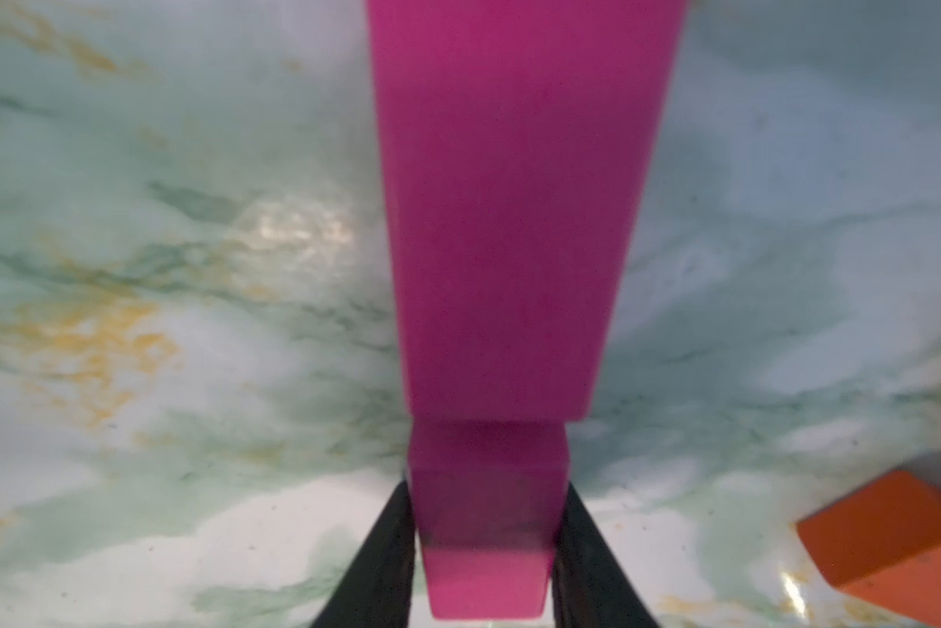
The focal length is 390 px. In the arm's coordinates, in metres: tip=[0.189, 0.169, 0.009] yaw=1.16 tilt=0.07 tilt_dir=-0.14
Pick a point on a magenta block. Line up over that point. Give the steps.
Magenta block: at (485, 514)
Spot straight below the gripper: (472, 504)
Gap right in the image ≈ 0.002 m
Gap up in the image ≈ 0.017 m, after correcting for the viewing angle (in raw pixels, the point is below the landing spot)
Image right, in the arm's axes = (cos(yaw), sin(yaw)) = (cos(1.16), sin(1.16)) = (0.399, 0.917)
Image up, in the arm's axes = (-sin(yaw), cos(yaw)) = (-0.917, 0.399)
Move = gap right × image right + gap up × image up = 0.002 × (0.399, 0.917) + 0.017 × (-0.917, 0.399) = (-0.015, 0.009) m
New position = tip + move = (0.189, 0.169) + (-0.015, 0.009) = (0.174, 0.178) m
Distance to move = √((-0.015)² + 0.009²) = 0.017 m
Lined up already (within 0.02 m)? 0.017 < 0.02, so yes
